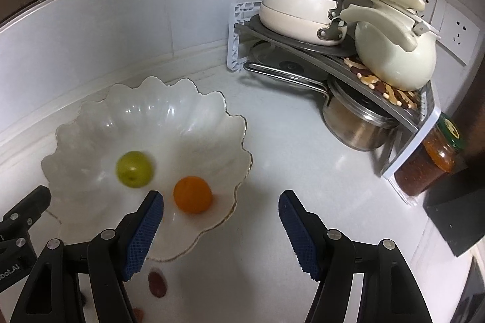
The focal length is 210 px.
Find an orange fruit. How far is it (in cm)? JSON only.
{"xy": [193, 194], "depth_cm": 21.8}
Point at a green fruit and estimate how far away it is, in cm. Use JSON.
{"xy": [133, 167], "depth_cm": 24.3}
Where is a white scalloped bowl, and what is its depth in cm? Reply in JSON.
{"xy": [183, 128], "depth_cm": 31.7}
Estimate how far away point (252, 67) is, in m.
0.352
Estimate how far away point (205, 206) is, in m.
0.220
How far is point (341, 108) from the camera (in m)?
0.299
